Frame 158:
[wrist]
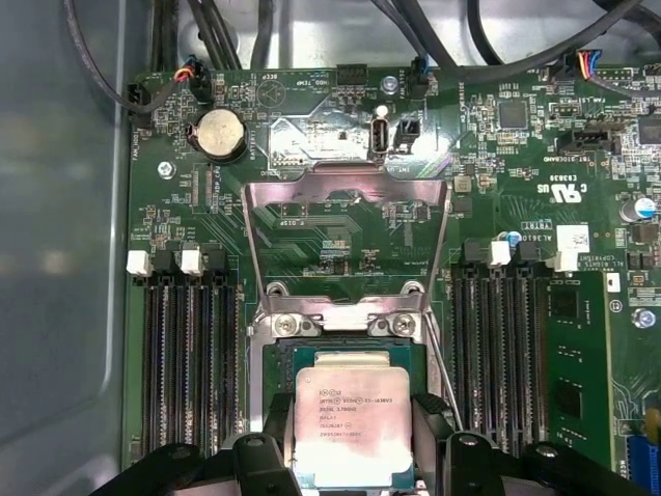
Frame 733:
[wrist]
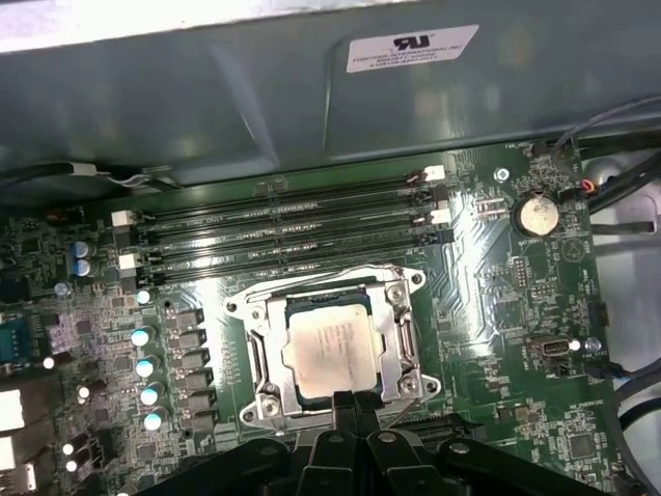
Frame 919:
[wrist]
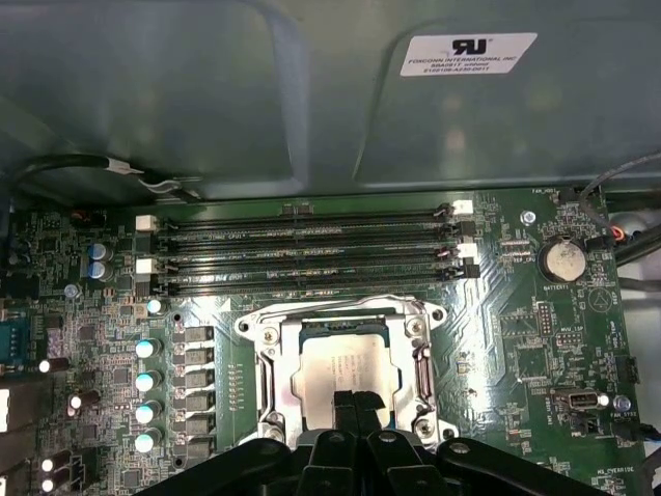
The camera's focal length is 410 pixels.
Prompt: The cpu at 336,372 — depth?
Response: 18.8 cm

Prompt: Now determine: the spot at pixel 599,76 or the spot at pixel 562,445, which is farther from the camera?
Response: The spot at pixel 562,445

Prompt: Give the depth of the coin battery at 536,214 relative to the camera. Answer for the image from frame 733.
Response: 20.7 cm

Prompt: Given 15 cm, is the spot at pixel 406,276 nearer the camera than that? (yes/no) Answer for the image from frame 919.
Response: No

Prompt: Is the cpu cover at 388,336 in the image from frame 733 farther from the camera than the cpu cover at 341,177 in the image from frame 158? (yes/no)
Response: Yes

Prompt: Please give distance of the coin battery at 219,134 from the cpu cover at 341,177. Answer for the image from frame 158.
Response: 5.3 cm

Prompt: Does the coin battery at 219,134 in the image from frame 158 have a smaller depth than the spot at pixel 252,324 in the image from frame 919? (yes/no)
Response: Yes

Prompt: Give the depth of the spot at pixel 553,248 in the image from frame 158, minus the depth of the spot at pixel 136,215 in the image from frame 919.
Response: -3.6 cm

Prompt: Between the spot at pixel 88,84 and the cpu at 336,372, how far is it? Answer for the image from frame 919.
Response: 14.5 cm

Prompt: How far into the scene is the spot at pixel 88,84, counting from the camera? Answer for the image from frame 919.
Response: 11.1 cm

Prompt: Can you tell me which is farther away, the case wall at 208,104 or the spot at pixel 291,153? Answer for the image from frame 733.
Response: The spot at pixel 291,153

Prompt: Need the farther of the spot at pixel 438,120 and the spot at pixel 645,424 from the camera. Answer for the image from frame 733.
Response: The spot at pixel 645,424

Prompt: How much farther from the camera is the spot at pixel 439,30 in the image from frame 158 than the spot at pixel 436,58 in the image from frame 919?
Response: 8.7 cm

